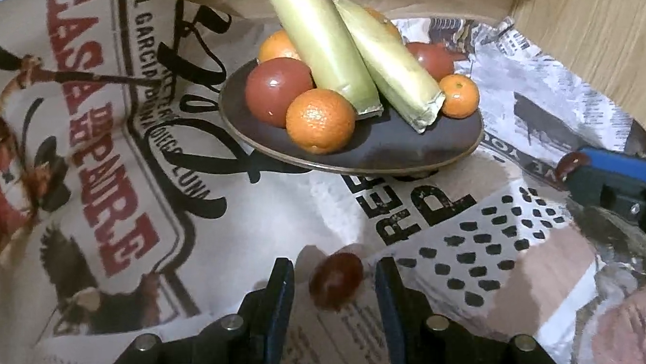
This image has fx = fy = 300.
Q: Is the dark plate at column 382, row 146 positioned nearer to the camera than the dark fruit at column 334, row 283, or farther away from it? Answer with closer or farther.
A: Farther.
Q: To land on the dark fruit at column 334, row 283, should the dark plate at column 382, row 146 move up or down on screen?
A: Down.
Q: Is the width of the dark fruit at column 334, row 283 smaller than 3 cm? Yes or no?
A: Yes.
